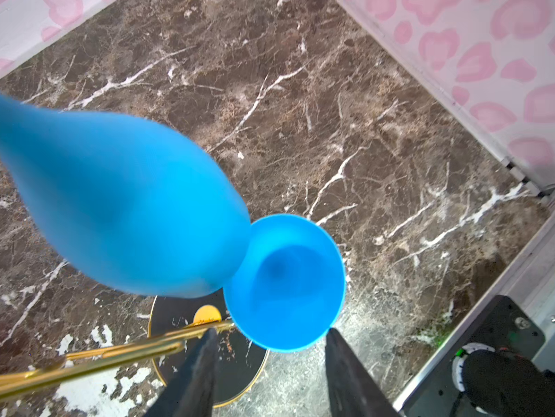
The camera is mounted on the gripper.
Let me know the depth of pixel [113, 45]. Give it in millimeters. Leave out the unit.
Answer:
369
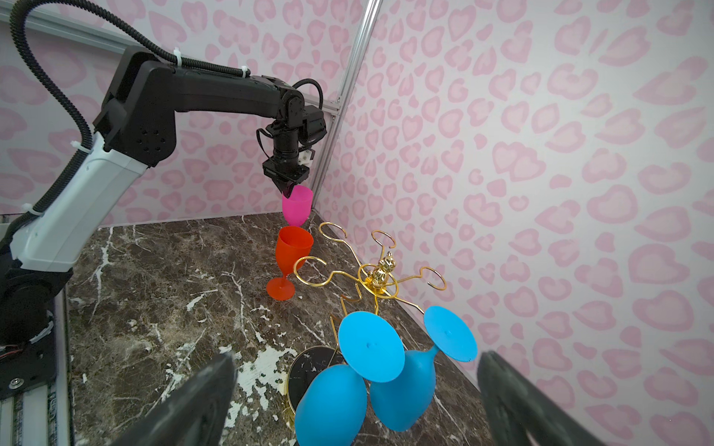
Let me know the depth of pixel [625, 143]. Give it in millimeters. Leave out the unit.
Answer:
476
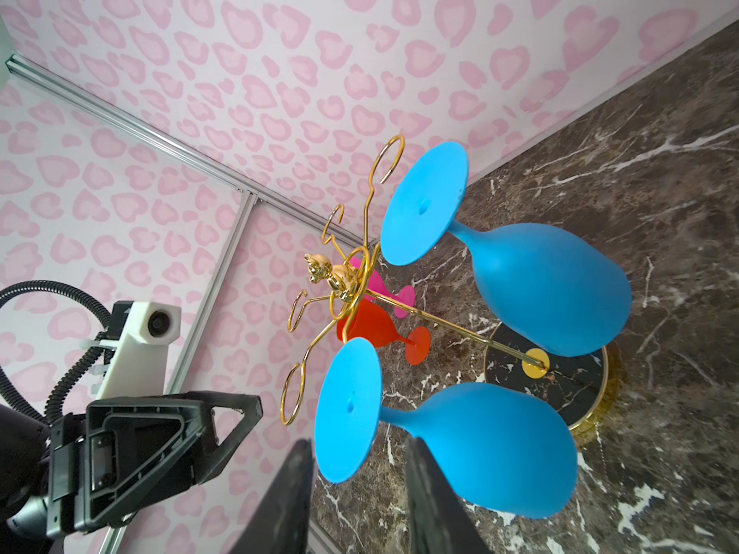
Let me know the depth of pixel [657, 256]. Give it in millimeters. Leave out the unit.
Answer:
351
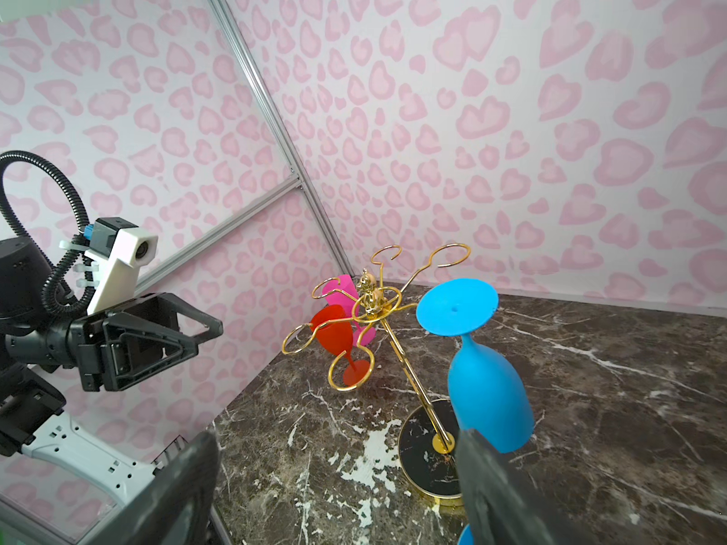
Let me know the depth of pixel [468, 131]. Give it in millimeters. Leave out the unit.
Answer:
642
